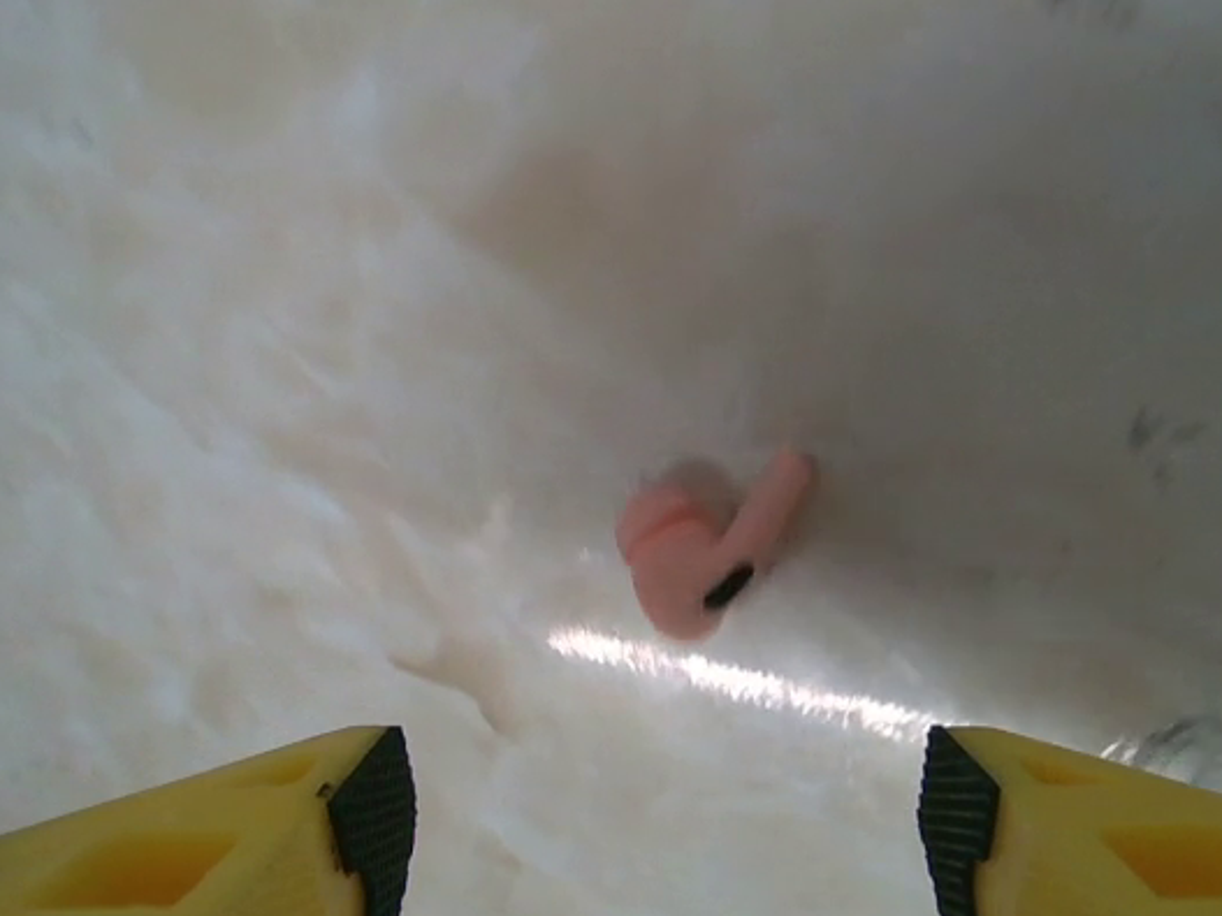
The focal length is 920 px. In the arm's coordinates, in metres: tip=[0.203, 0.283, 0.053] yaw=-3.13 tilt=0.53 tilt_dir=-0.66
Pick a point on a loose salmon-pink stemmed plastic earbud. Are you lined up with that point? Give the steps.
Loose salmon-pink stemmed plastic earbud: at (699, 550)
Spot straight below the gripper: (793, 635)
Gap right in the picture: about -0.014 m
Gap up in the picture: about 0.012 m
Picture right, in the arm's axes = (cos(yaw), sin(yaw)) = (cos(-3.13), sin(-3.13)) = (-1.000, -0.012)
Picture up, in the arm's axes = (-sin(yaw), cos(yaw)) = (0.012, -1.000)
Move = gap right * picture right + gap up * picture up = -0.014 * (-1.000, -0.012) + 0.012 * (0.012, -1.000) = (0.014, -0.012) m
Goal = tip + move = (0.203, 0.283) + (0.014, -0.012) = (0.217, 0.271) m
Distance to move = sqrt(0.014^2 + (-0.012)^2) = 0.018 m
Lined up (within 0.02 m)? 0.018 < 0.02, so yes
